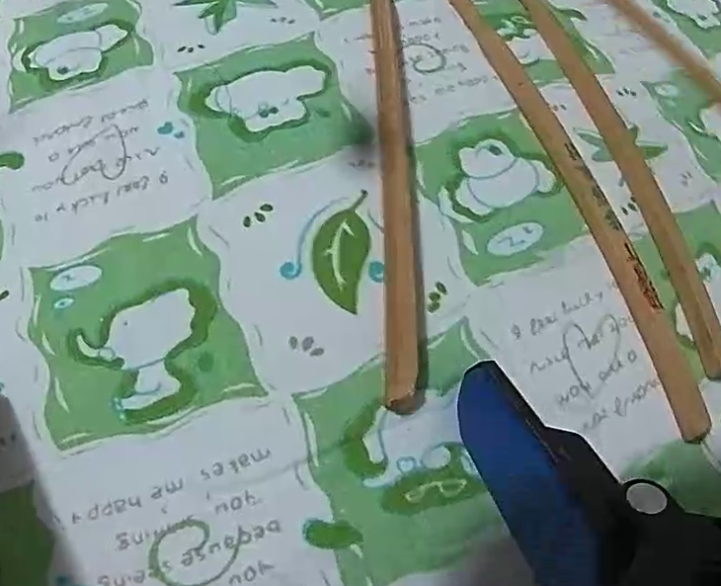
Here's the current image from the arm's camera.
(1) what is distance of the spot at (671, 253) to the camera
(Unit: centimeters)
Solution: Approximately 14.6 centimeters
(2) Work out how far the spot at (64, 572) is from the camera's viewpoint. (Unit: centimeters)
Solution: Approximately 9.4 centimeters
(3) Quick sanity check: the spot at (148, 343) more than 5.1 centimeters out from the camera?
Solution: Yes
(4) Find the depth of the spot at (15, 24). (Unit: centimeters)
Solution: Approximately 15.5 centimeters
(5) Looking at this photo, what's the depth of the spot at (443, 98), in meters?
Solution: Approximately 0.161 meters
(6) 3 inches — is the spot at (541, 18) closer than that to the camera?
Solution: No
